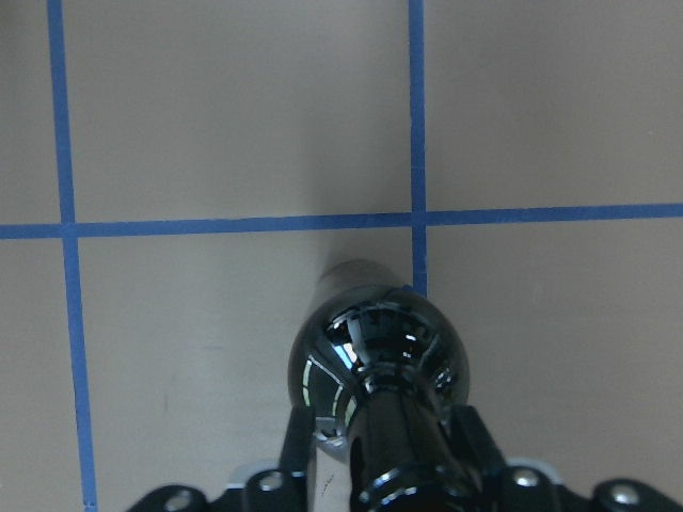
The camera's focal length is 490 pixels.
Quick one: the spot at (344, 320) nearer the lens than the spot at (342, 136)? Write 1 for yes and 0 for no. 1
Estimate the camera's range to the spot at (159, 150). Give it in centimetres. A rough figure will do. 33
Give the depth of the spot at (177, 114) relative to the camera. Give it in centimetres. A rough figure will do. 33
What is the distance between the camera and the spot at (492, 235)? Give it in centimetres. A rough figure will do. 34
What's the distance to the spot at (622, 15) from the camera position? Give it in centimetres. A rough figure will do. 33
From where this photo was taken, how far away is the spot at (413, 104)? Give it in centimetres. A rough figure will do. 33
